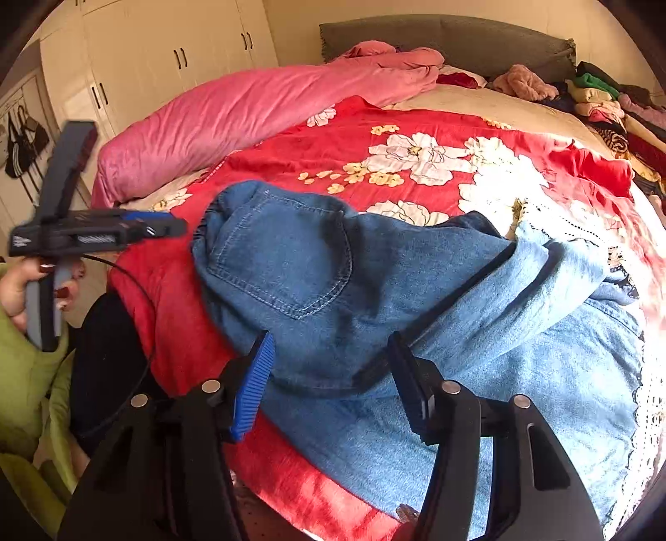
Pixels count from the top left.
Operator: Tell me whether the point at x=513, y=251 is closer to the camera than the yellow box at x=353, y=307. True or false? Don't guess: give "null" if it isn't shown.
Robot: null
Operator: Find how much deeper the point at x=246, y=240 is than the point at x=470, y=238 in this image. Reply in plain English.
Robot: From the viewpoint, the point at x=246, y=240 is farther than the point at x=470, y=238 by approximately 50 mm.
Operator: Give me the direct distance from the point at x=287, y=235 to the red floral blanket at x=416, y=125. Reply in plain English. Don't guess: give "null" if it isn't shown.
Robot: Measured in 3D, the distance from the point at x=287, y=235 to the red floral blanket at x=416, y=125 is 355 mm.
